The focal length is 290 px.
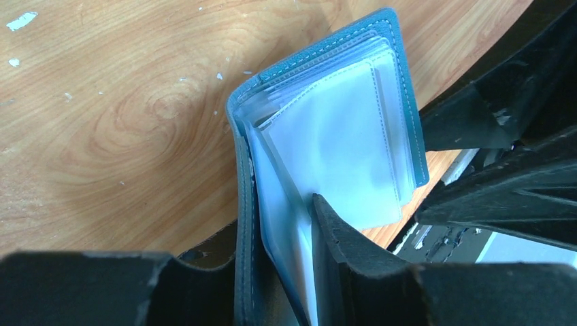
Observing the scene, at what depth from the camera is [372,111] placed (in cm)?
12.4

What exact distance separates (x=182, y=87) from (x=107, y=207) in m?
0.056

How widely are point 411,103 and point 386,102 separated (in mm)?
13

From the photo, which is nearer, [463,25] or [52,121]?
[52,121]

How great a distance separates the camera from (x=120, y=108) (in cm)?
11.1

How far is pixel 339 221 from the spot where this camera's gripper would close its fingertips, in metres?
0.047

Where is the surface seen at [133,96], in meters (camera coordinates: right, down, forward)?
(-0.062, -0.027, 0.113)

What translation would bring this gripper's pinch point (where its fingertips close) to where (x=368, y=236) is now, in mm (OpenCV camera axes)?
(54, 32, 58)

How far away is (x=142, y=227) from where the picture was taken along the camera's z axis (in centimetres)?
12.1

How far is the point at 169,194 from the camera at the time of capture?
125mm

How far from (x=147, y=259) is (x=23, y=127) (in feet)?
0.320

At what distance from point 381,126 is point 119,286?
0.117 m

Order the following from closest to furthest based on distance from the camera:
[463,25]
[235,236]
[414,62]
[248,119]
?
[235,236], [248,119], [414,62], [463,25]

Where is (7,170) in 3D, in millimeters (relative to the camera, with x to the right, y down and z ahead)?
(-93, 2, 95)

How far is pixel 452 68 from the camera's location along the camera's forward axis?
244 mm

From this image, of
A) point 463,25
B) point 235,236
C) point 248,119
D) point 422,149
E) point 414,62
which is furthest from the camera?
point 463,25

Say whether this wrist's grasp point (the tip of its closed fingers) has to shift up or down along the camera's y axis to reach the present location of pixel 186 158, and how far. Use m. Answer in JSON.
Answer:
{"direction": "up", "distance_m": 0.021}

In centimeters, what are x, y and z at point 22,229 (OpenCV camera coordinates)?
(-9.2, 2.2, 9.9)

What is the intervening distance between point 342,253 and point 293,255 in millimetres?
43

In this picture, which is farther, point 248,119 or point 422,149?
point 422,149

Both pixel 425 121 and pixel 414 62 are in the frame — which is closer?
pixel 425 121

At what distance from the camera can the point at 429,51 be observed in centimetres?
22.1

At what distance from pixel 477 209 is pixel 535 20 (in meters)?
0.085

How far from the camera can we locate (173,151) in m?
0.124

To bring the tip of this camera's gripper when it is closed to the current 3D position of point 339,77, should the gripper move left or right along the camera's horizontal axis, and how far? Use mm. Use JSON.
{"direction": "right", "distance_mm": 19}

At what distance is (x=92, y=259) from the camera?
0.111 ft

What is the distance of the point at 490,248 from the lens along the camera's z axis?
334 mm
